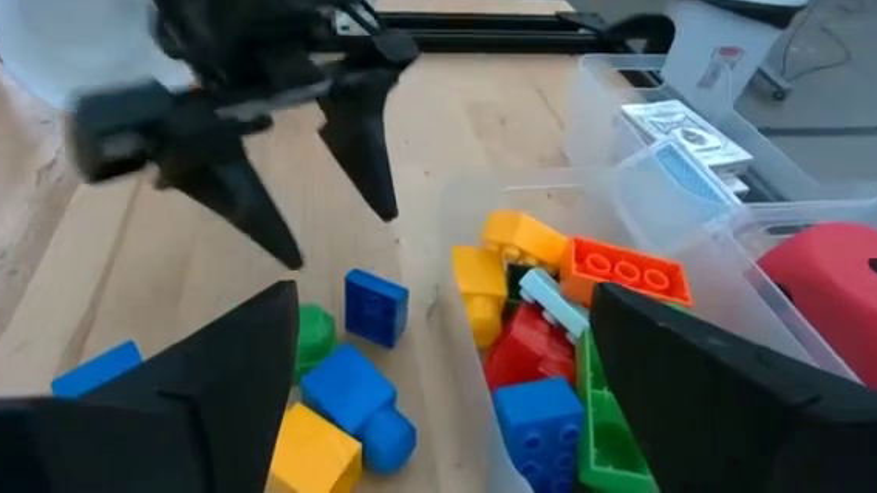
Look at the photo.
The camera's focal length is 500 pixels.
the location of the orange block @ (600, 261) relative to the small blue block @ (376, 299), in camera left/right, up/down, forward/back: 123 mm right, 20 mm up and 3 mm forward
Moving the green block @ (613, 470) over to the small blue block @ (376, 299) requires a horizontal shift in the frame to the left.
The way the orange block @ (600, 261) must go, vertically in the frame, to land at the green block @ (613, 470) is down.
